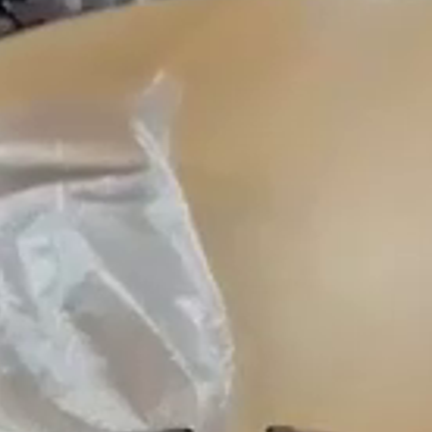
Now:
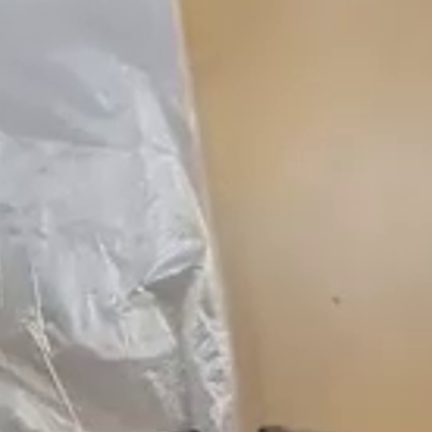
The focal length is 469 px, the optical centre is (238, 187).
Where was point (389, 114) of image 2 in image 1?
out of view
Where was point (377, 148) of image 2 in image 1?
out of view
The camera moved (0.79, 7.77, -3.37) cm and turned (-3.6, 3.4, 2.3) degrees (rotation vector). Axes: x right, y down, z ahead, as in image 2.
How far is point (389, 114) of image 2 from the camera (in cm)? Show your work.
Same point in image 1: out of view, so can't triangulate
Estimated depth ~ 18.7 cm
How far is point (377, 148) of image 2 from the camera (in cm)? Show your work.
Same point in image 1: out of view, so can't triangulate
Estimated depth ~ 17.4 cm
